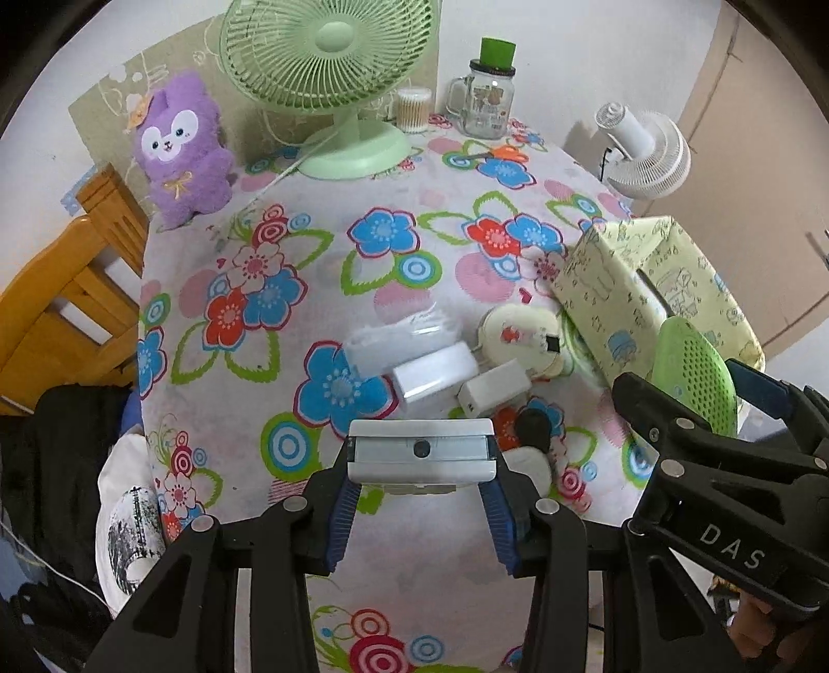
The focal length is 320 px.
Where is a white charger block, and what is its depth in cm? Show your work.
Position in the image: (496, 386)
Edges: (485, 372), (500, 404)
Size in the image = √((500 − 485)² + (404 − 372)²) = 35 px
True size ≈ 2.6 cm
Distance = focal length × true size ÷ size in the image = 320 × 2.6 ÷ 35 = 23.8 cm
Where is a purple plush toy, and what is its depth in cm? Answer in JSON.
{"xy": [197, 166], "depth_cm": 28.5}
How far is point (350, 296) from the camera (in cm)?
29.5
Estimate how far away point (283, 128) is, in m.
0.388
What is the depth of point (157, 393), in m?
0.247
